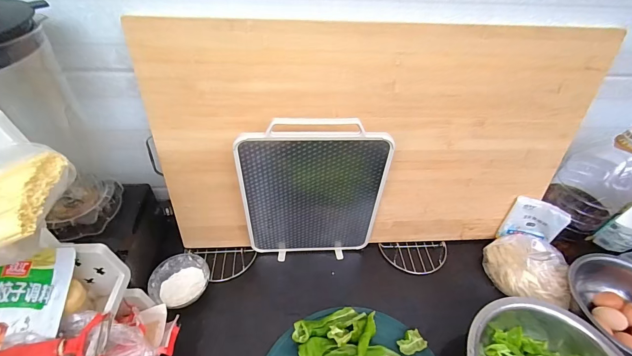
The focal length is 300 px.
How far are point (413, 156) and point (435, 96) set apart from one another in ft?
0.42

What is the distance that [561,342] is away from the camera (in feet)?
2.02

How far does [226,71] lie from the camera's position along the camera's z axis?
1.784ft

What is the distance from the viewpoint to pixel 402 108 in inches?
23.48

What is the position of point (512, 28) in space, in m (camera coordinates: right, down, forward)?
(0.345, -0.262, 0.536)

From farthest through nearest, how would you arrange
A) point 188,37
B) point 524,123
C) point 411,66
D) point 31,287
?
point 524,123 > point 411,66 > point 188,37 > point 31,287

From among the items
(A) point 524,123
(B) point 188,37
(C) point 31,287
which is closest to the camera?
(C) point 31,287

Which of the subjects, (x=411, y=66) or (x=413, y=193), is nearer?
(x=411, y=66)

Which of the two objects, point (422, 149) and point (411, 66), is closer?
point (411, 66)

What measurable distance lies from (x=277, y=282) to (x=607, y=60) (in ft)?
2.57

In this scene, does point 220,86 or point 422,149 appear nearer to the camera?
point 220,86

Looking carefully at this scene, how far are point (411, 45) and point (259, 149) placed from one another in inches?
12.70

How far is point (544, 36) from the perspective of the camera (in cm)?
55.0

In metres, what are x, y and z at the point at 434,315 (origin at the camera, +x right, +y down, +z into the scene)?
(0.270, 0.314, 0.689)

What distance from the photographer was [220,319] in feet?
2.14

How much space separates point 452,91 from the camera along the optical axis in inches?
23.06

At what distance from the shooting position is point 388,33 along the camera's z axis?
20.84 inches

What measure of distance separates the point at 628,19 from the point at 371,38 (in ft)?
1.50

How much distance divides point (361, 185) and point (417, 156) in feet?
0.46

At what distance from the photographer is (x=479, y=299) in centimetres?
70.8

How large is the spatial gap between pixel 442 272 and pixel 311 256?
0.32 meters

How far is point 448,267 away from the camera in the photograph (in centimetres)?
74.8

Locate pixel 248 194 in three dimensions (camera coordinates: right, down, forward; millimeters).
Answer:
(-136, 33, 607)
